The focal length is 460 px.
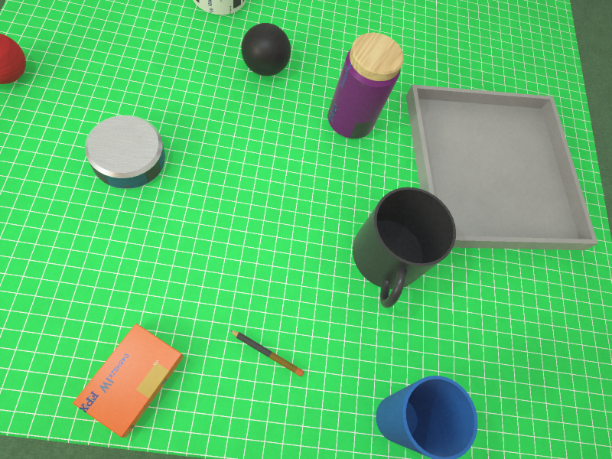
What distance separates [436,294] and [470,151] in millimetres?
222

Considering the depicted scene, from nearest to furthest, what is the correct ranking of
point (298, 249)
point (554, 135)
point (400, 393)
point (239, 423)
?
point (400, 393) → point (239, 423) → point (298, 249) → point (554, 135)

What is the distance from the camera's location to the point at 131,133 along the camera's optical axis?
20.95 inches

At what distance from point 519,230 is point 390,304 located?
9.54 inches

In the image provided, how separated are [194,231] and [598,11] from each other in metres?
2.336

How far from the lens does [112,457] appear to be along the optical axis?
3.608 ft

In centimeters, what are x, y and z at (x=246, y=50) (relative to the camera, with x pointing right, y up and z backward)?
(-7.7, 23.1, -59.4)

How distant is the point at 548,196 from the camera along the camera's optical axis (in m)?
0.636

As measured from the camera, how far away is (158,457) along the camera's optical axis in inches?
43.90

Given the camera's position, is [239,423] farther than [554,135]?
No

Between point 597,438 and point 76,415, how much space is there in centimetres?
56.0

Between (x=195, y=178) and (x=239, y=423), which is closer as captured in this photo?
(x=239, y=423)

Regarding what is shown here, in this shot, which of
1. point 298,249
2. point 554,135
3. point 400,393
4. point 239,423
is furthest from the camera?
point 554,135

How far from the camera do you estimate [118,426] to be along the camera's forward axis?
42.5 cm

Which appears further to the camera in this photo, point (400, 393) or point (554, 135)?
point (554, 135)

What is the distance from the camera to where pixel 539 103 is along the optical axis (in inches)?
27.10

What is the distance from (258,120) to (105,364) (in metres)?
0.347

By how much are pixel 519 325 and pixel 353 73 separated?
0.359 m

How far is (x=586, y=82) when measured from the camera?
6.162 ft

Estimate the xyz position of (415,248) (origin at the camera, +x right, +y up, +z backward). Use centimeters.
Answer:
(13.6, -2.3, -57.0)

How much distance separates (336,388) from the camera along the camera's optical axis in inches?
19.40

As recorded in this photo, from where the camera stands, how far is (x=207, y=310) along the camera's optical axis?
1.649ft

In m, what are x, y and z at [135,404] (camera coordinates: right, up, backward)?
(-0.161, -0.166, -0.434)
